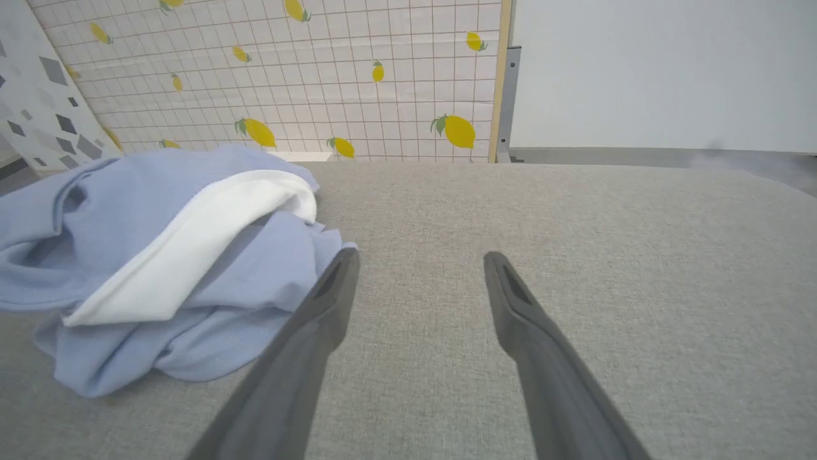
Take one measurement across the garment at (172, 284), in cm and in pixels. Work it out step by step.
Actual span ≈ 14.2 cm
Edge pixels: (153, 152), (187, 379)
Apparent span = √((187 − 153)² + (379 − 152)²) = 230 px
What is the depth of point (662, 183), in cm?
32.0
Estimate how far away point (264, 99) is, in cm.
85.7
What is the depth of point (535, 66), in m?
0.87
